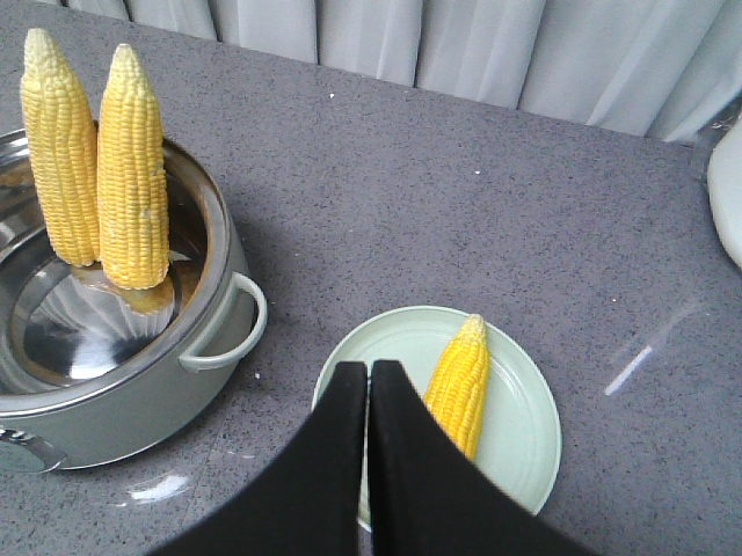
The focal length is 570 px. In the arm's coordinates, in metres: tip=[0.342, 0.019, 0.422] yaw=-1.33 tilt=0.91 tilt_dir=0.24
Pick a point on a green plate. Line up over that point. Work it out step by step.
Green plate: at (518, 452)
Going straight down, the gripper lands at: (352, 544)
Gap right in the picture ≈ 0.126 m
Gap up in the picture ≈ 0.064 m
Picture right, in the arm's axes = (cos(yaw), sin(yaw)) = (cos(-1.33), sin(-1.33)) = (0.238, -0.971)
Picture up, in the arm's axes = (-sin(yaw), cos(yaw)) = (0.971, 0.238)
Move = gap right · picture right + gap up · picture up = 0.126 · (0.238, -0.971) + 0.064 · (0.971, 0.238) = (0.092, -0.107) m
Target = tip + move = (0.342, 0.019) + (0.092, -0.107) = (0.434, -0.088) m
Distance to move = √(0.092² + (-0.107)²) = 0.141 m
Lined up before moving (within 0.02 m)? 0.141 ≥ 0.02, so no
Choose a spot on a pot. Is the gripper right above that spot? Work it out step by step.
Pot: at (117, 346)
Going straight down, the gripper lands at: (352, 544)
Gap right in the picture ≈ -0.190 m
Gap up in the picture ≈ 0.137 m
Picture right, in the arm's axes = (cos(yaw), sin(yaw)) = (cos(-1.33), sin(-1.33)) = (0.238, -0.971)
Picture up, in the arm's axes = (-sin(yaw), cos(yaw)) = (0.971, 0.238)
Move = gap right · picture right + gap up · picture up = -0.190 · (0.238, -0.971) + 0.137 · (0.971, 0.238) = (0.088, 0.217) m
Target = tip + move = (0.342, 0.019) + (0.088, 0.217) = (0.430, 0.236) m
Distance to move = √(0.088² + 0.217²) = 0.234 m
Lined up (within 0.02 m)? 0.234 ≥ 0.02, so no
